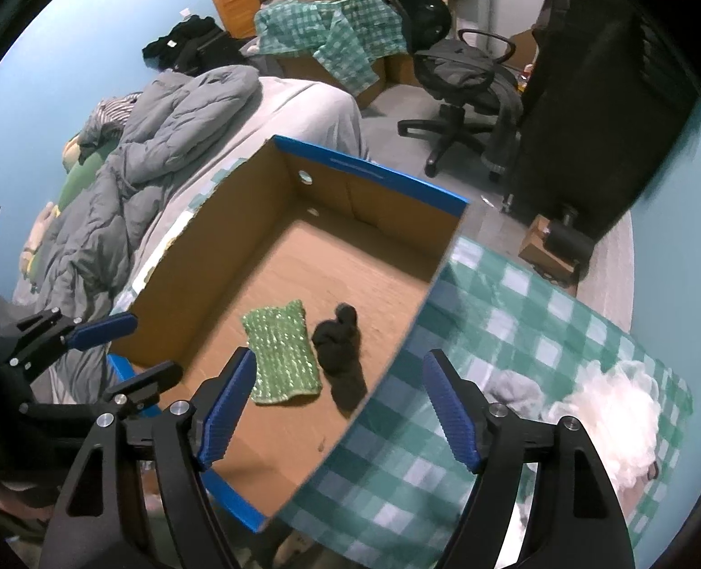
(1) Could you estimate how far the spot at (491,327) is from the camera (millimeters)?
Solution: 272 mm
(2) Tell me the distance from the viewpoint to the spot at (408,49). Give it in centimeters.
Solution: 77.6 cm
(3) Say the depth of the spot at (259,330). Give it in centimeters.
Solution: 28.7 cm
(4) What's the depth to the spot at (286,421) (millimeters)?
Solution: 260 mm
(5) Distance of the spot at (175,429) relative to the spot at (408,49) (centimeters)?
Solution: 122.2 cm
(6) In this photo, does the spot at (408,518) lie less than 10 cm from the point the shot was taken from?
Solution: No
